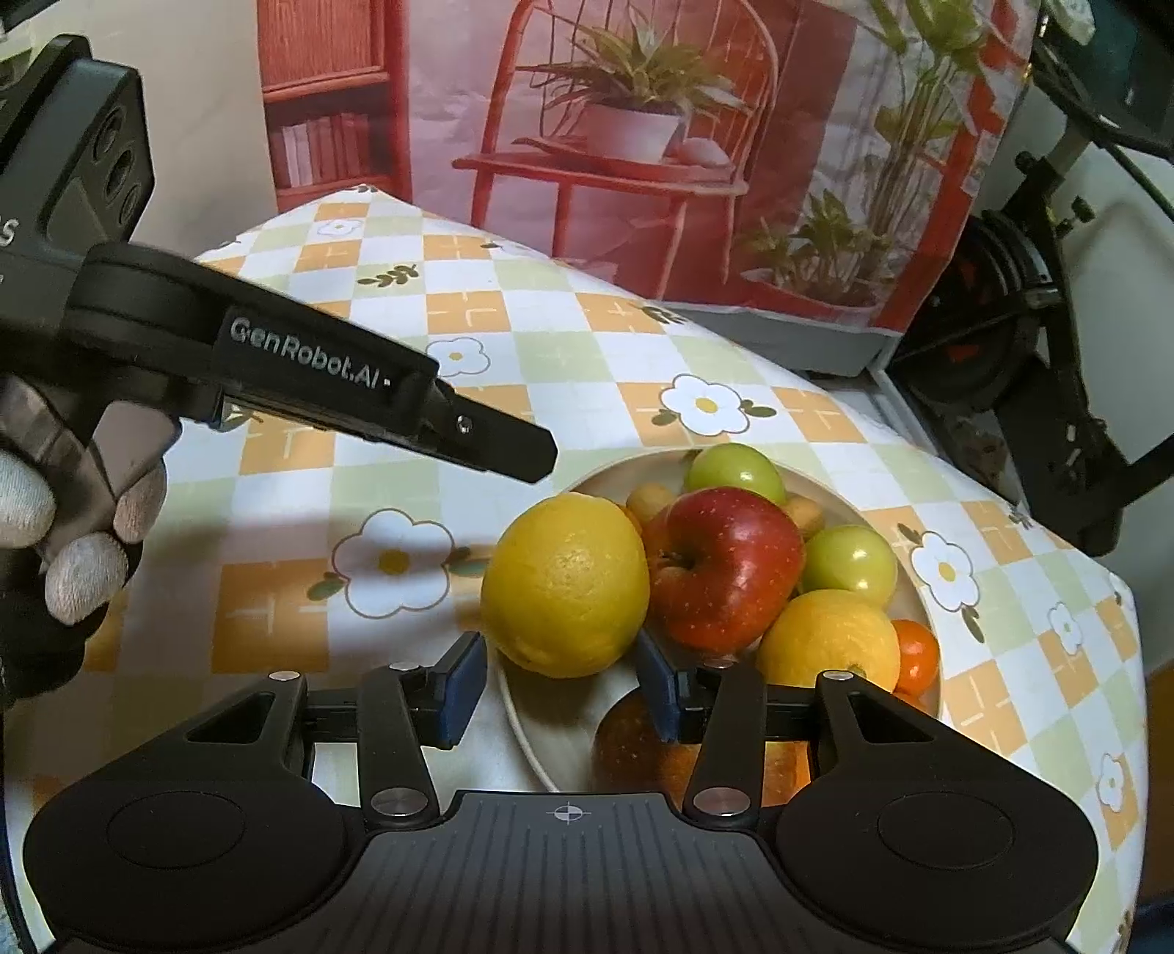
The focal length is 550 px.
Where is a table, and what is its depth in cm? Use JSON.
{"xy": [309, 624], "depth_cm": 21.2}
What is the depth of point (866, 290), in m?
0.909
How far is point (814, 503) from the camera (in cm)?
25.0
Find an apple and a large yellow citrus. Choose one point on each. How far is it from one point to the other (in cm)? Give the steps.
Apple: at (727, 566), depth ≈ 17.5 cm
Large yellow citrus: at (566, 584), depth ≈ 15.8 cm
Gap in the image plane ≈ 5.3 cm
Depth gap = 17.5 − 15.8 = 1.7 cm
Straight-line distance = √(gap in the image plane² + depth gap²) = √(5.3² + 1.7²) = 5.6 cm
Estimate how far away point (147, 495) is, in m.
0.122
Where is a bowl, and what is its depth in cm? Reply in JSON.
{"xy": [828, 499], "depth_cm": 25.0}
